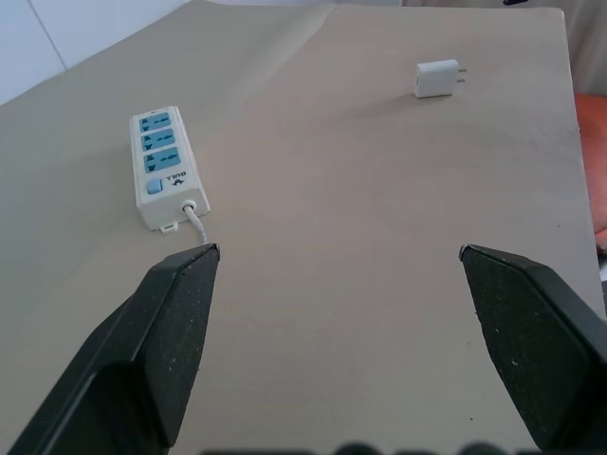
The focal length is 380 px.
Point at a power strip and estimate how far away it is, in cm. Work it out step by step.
Location: (163, 165)
Opposite edges: (134, 179), (194, 161)
Span in the image = sqrt((194 - 134)^2 + (179 - 161)^2) = 63 px
True span ≈ 5.4 cm
Depth = focal length * true span / span in the image = 380 * 5.4 / 63 = 32.6 cm
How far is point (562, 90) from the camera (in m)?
0.42
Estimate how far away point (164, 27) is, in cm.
75.1
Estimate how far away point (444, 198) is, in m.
0.32
